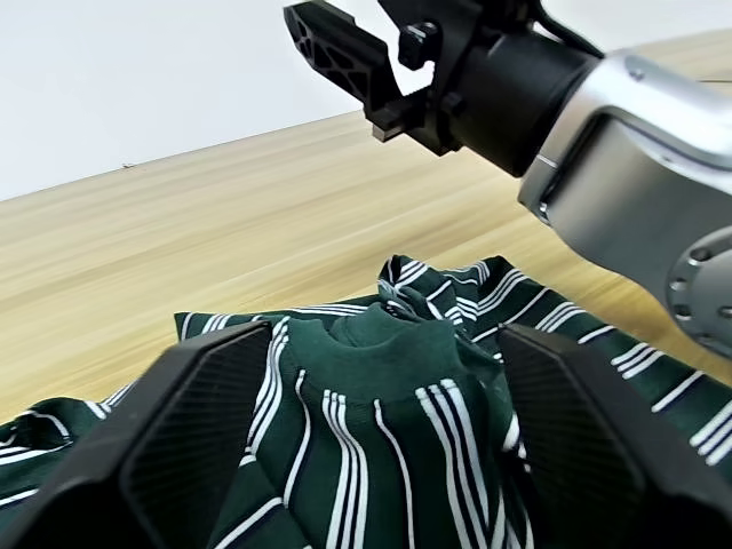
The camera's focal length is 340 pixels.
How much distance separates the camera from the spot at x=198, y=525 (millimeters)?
64
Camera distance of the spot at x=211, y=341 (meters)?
0.07
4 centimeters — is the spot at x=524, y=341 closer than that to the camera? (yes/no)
No.
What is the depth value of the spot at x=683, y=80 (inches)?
4
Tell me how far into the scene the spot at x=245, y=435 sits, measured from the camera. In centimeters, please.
8
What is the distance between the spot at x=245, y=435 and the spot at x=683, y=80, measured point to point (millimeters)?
174
